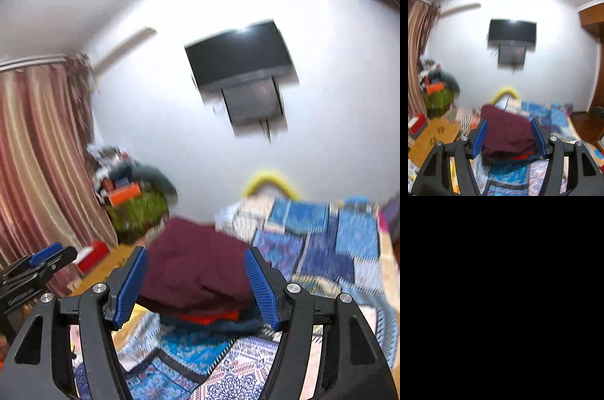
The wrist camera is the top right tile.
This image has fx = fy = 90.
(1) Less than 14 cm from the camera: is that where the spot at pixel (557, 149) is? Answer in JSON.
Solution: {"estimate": true}
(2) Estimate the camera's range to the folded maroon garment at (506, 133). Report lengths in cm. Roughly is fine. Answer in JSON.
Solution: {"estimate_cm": 34}
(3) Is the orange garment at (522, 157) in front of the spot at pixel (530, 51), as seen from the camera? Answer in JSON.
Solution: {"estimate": true}
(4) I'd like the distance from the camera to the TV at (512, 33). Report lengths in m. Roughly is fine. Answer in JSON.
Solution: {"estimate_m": 1.14}
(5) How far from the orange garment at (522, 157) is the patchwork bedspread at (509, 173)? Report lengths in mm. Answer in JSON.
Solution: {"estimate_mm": 156}
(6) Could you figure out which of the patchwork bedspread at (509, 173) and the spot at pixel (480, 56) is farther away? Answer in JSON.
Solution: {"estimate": "spot at pixel (480, 56)"}
